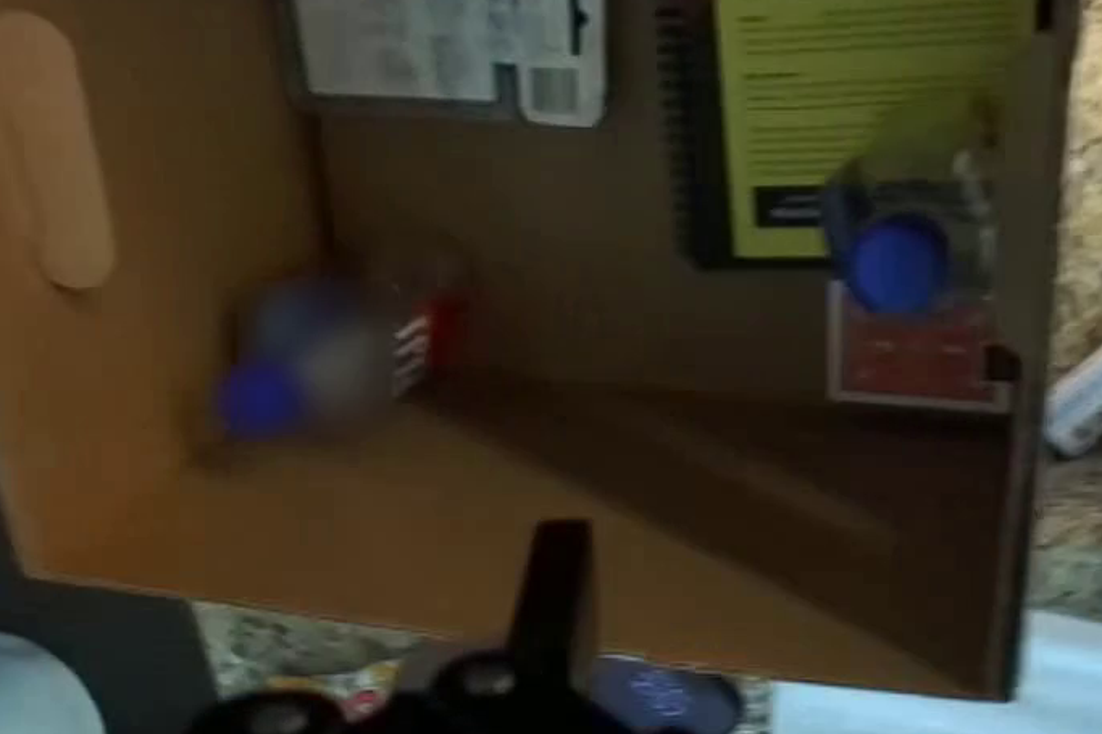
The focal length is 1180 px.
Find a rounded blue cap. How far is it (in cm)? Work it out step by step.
Location: (899, 247)
Opposite edges: (844, 265), (947, 265)
Size in pixels = 947 − 844 = 103 px
Actual size ≈ 3.2 cm
Distance = focal length × actual size ÷ size in pixels = 1180 × 3.2 ÷ 103 = 36.7 cm
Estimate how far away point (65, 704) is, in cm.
204.2
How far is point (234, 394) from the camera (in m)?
0.508
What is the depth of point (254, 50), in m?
0.583
